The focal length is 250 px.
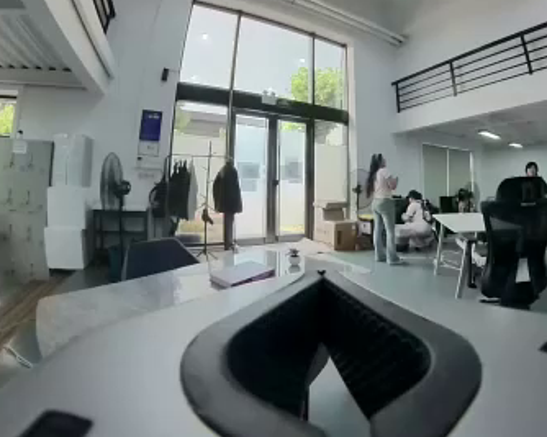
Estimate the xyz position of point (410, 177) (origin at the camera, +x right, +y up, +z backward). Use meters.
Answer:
(3.388, 0.907, -5.521)

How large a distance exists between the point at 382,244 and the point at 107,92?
478.3 cm

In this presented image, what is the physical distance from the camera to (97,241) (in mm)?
3355

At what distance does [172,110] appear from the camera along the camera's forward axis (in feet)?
11.893

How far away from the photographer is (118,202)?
289.1 centimetres

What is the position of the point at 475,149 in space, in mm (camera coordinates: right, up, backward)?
(6091, 1796, -5773)

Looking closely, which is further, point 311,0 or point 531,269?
point 311,0

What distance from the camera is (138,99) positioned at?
3.398 meters

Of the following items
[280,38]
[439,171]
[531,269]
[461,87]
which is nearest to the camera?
[531,269]

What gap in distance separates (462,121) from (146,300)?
18.723 ft

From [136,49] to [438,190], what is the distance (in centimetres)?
752.7

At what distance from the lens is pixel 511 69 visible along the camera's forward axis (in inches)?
98.10

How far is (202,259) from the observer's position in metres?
3.710

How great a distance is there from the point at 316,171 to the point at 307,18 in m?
3.344

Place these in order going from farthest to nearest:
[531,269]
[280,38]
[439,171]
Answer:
[439,171]
[280,38]
[531,269]

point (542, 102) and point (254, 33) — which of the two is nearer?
point (542, 102)

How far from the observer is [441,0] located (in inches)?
129.29

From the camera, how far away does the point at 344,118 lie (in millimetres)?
5004

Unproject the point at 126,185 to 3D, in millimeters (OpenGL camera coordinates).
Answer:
(-1760, 320, -2836)

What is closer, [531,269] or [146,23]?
[531,269]

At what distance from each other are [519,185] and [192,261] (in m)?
2.031

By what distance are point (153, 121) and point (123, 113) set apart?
1.554 ft

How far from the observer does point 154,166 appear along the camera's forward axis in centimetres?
364.7
